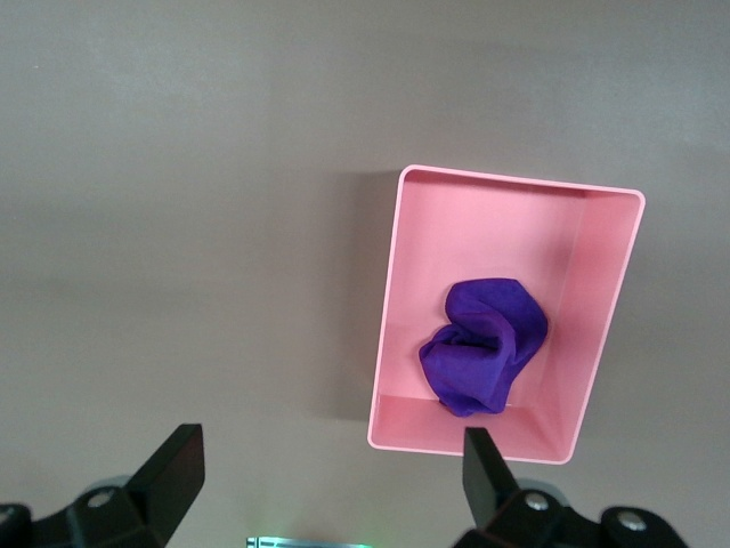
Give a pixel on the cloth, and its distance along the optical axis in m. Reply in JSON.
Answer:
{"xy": [484, 341], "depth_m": 0.546}

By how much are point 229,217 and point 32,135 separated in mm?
243

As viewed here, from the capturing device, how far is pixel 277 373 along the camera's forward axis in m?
0.598

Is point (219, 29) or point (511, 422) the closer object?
point (219, 29)

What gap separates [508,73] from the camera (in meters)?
0.487

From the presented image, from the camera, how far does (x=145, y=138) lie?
0.509 m

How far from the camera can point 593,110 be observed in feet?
1.630

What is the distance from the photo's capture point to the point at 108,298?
568 millimetres

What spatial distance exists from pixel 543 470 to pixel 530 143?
46.5 centimetres

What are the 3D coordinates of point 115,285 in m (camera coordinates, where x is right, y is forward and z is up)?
(-0.323, 0.562, -0.013)

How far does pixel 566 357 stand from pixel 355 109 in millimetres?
392

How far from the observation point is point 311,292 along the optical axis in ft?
1.847

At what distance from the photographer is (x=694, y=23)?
471 mm

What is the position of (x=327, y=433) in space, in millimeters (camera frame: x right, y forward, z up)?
(-57, 626, -224)

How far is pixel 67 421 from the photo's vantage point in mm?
623

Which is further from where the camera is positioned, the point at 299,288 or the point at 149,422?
the point at 149,422

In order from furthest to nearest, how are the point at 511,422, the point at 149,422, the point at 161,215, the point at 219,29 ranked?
the point at 149,422, the point at 511,422, the point at 161,215, the point at 219,29

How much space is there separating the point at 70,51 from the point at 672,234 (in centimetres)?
73.3
